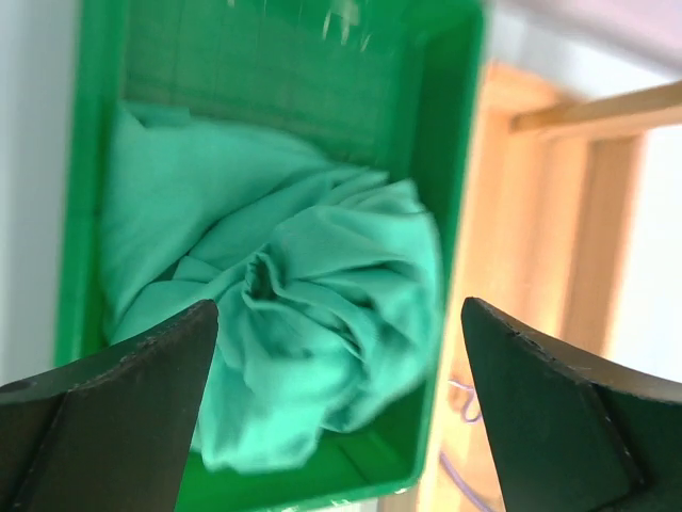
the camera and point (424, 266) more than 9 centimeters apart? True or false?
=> true
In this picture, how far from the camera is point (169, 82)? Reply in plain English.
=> 26.9 centimeters or so.
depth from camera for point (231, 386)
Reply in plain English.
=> About 20.3 centimeters from the camera.
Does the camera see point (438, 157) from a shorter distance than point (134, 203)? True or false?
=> false
